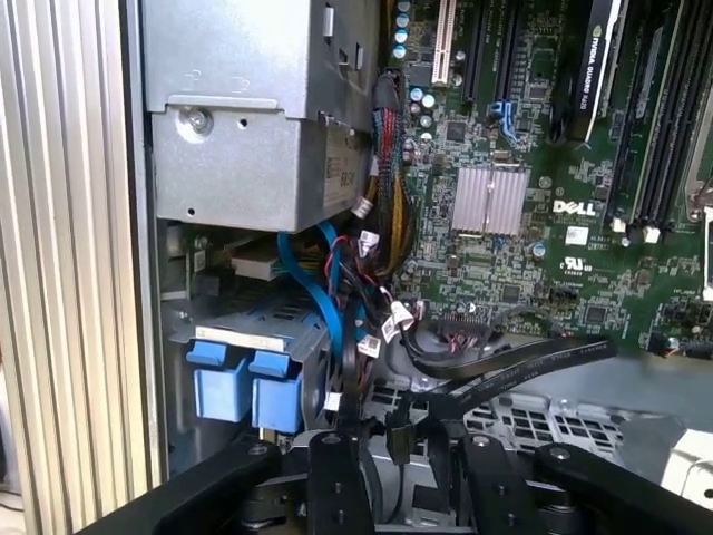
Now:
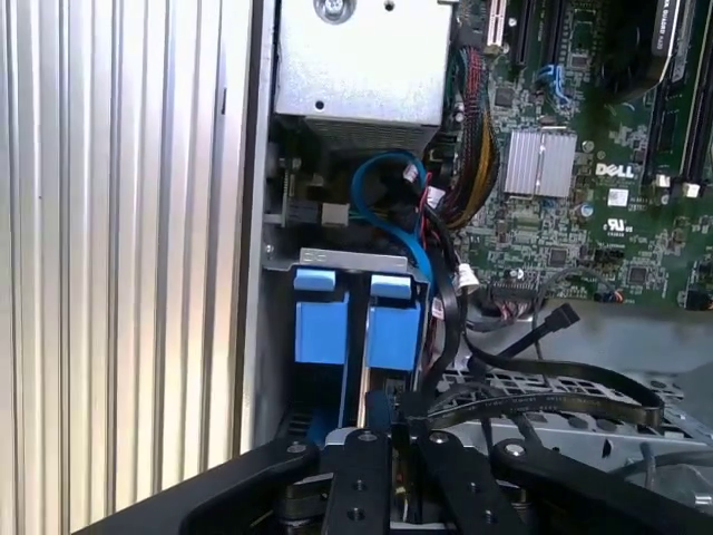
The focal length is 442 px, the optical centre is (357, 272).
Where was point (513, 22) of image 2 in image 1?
[461, 56]
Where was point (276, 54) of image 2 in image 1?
[149, 168]
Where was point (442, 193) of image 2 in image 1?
[376, 239]
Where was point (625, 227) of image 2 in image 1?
[584, 266]
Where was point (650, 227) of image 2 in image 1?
[611, 267]
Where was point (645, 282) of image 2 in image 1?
[604, 322]
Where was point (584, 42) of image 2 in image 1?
[544, 71]
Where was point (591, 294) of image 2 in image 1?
[544, 331]
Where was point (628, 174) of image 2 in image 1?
[589, 212]
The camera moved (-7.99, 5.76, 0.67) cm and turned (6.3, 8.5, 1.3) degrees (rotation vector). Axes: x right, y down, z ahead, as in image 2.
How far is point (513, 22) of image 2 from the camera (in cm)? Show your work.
Same point in image 1: (461, 56)
Lens distortion: small
Corrected for the turn = (461, 56) rotated by (-6.3, -8.5, -1.3) degrees = (386, 116)
Parallax in x = 386 - 513 = -127 px
Pixels from centre = 386 - 357 = 29 px
Depth = (focal length · move right - pixels from centre · move ahead) / parallax = (442 · (-7.99) - 29 · 0.67) / (-127) = (-3531.58 - 19.43) / (-127) = -3551.01 / (-127) = 28.0 cm
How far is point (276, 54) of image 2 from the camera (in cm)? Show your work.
Same point in image 1: (149, 168)
Lens distortion: small
Corrected for the turn = (149, 168) rotated by (-6.3, -8.5, -1.3) degrees = (66, 217)
Parallax in x = 66 - 276 = -210 px
Pixels from centre = 66 - 357 = -291 px
Depth = (focal length · move right - pixels from centre · move ahead) / parallax = (442 · (-7.99) - (-291) · 0.67) / (-210) = (-3531.58 - (-194.97)) / (-210) = -3336.61 / (-210) = 15.9 cm
